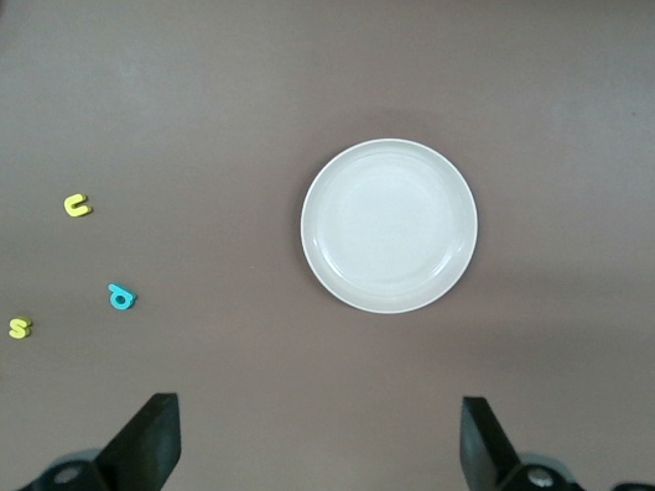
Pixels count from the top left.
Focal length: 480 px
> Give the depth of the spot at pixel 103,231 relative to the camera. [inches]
around 22.8in
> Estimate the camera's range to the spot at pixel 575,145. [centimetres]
around 53.0cm
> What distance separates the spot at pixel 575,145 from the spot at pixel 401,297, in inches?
around 10.5in
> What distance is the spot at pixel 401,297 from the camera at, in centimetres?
around 56.1cm
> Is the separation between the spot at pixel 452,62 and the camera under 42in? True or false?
true
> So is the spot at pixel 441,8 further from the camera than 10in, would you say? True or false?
true
